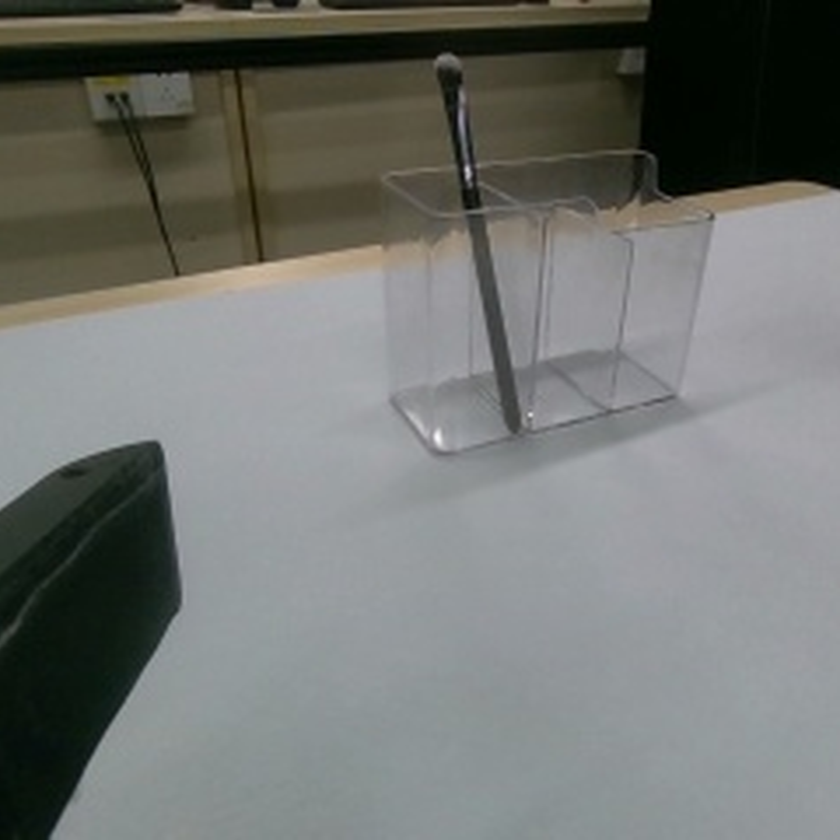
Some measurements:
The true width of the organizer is 5.1 inches.
